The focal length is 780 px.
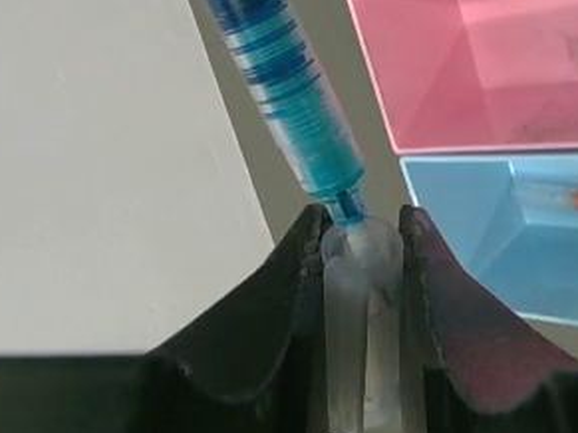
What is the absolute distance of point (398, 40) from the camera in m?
0.32

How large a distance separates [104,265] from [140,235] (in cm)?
2.8

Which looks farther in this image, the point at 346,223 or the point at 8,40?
the point at 8,40

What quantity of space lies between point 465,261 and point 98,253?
0.750ft

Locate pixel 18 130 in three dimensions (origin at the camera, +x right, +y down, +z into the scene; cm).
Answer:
(-14.9, -4.9, 44.2)

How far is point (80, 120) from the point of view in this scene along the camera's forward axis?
1.523 feet

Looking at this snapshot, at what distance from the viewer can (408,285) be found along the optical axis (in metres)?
0.11

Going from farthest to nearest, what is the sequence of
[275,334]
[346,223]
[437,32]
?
[437,32] → [346,223] → [275,334]

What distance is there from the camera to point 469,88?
1.167 ft

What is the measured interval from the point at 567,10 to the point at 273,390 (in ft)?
0.95

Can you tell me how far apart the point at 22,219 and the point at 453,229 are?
242 millimetres

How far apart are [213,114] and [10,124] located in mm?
133

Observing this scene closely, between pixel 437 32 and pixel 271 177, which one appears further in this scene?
pixel 271 177

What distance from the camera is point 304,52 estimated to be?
0.10m

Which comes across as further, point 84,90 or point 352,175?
point 84,90

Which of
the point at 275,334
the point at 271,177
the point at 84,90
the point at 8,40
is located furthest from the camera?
the point at 271,177

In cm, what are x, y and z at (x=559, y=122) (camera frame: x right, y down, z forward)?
(10.3, -3.6, 28.7)

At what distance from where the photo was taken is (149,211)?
496mm

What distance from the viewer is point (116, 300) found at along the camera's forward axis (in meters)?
0.48

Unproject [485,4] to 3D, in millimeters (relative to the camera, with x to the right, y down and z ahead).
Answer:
(89, -96, 339)

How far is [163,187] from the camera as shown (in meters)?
0.50

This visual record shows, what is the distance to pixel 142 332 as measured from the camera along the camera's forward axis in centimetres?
49.6

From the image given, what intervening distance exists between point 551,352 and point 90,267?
0.42 metres
